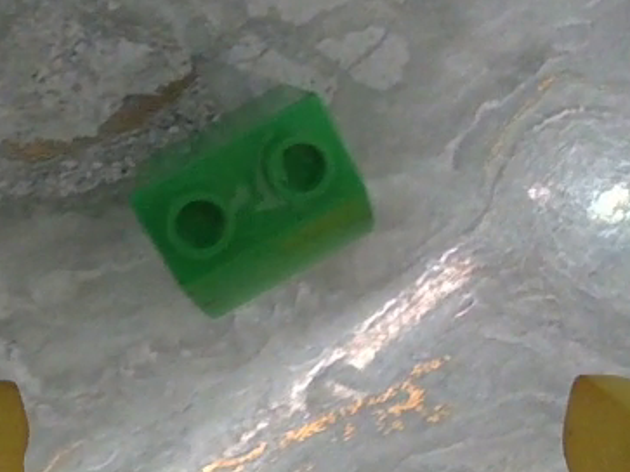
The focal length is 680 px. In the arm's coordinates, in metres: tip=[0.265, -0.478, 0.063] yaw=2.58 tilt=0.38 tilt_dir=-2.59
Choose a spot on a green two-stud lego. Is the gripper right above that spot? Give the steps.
Green two-stud lego: at (252, 198)
Spot straight below the gripper: (256, 319)
Offset right in the picture: about -0.004 m
Offset up in the picture: about 0.028 m
Picture right, in the arm's axes = (cos(yaw), sin(yaw)) = (cos(2.58), sin(2.58)) = (-0.846, 0.533)
Picture up, in the arm's axes = (-sin(yaw), cos(yaw)) = (-0.533, -0.846)
Move = offset right * picture right + offset up * picture up = -0.004 * (-0.846, 0.533) + 0.028 * (-0.533, -0.846) = (-0.012, -0.026) m
Target = tip + move = (0.265, -0.478) + (-0.012, -0.026) = (0.253, -0.504) m
Length of the move = sqrt((-0.012)^2 + (-0.026)^2) = 0.029 m
Lined up (within 0.02 m)? 0.029 >= 0.02, so no
